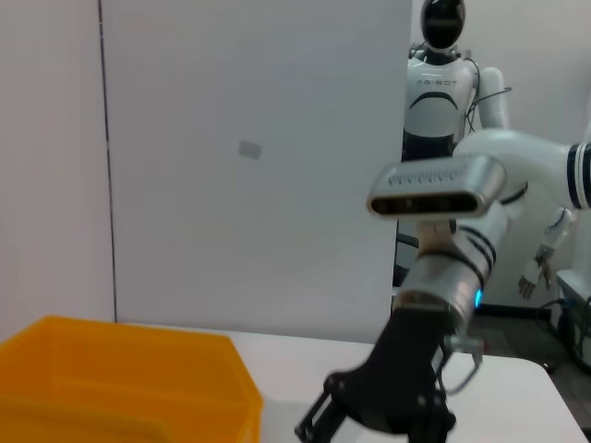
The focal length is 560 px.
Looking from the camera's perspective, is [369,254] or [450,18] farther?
[450,18]

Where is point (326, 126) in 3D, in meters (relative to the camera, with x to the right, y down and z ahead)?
(0.049, -0.128, 0.739)

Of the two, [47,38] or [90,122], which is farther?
[90,122]

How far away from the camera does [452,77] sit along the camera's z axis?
2.150m

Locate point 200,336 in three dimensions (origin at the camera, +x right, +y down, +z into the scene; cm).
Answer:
(-8.0, 10.2, 50.8)

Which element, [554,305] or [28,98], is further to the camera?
[554,305]

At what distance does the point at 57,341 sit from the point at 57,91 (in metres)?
0.298

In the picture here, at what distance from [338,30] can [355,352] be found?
417mm

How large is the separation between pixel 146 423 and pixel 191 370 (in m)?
0.133

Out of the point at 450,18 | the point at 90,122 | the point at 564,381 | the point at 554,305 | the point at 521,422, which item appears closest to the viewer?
the point at 521,422

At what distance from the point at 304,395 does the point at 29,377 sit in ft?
0.946

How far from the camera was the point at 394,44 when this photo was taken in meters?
0.708

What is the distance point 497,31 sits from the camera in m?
2.464

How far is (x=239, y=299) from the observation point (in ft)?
2.655

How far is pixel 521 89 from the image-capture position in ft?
8.290

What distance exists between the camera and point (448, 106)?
219.3 cm

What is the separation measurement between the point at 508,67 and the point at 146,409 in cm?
242.0

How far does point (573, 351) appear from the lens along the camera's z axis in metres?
2.470

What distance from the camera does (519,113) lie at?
255.7 cm

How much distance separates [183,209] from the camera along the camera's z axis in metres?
0.787

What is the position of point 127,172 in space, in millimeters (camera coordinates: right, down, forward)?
(-223, -72, 782)

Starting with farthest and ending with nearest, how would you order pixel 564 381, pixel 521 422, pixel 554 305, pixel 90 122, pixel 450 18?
pixel 554 305
pixel 564 381
pixel 450 18
pixel 90 122
pixel 521 422

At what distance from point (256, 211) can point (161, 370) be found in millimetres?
308
